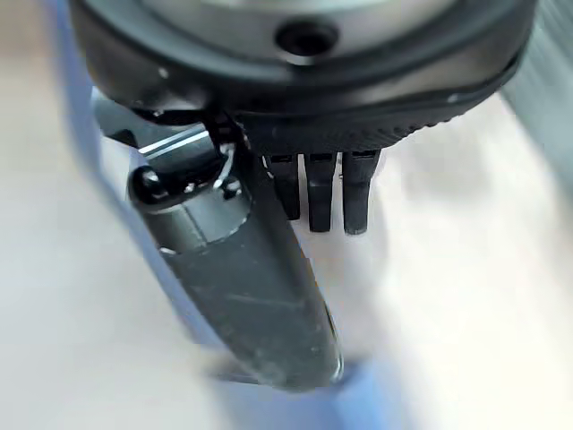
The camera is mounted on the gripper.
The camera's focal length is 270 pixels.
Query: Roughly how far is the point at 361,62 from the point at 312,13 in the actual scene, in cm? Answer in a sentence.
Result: The segment joining the point at 361,62 and the point at 312,13 has a length of 1.1 cm.
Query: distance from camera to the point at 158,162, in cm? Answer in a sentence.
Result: Measured from the camera, the point at 158,162 is 5.9 cm away.
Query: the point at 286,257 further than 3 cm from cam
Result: Yes.
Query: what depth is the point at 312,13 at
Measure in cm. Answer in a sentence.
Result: The camera is separated from the point at 312,13 by 4.4 cm.
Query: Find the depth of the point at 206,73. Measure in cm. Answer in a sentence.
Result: In camera coordinates, the point at 206,73 has a depth of 4.6 cm.
